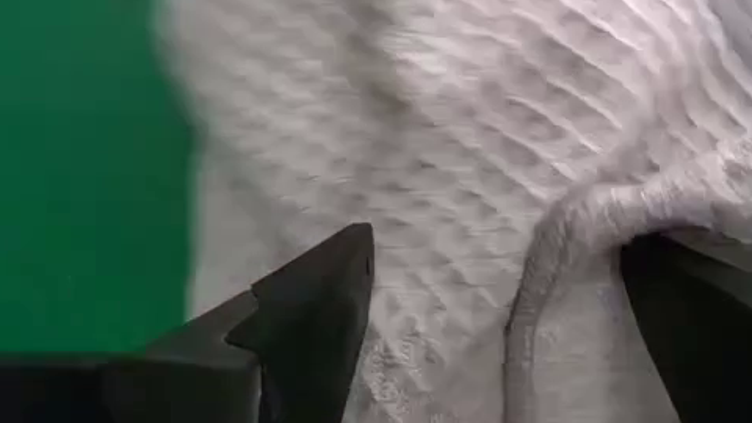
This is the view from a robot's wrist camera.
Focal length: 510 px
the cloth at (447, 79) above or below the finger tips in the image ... Above
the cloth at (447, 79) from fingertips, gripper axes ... Left by 1 cm / up by 3 cm / forward by 3 cm
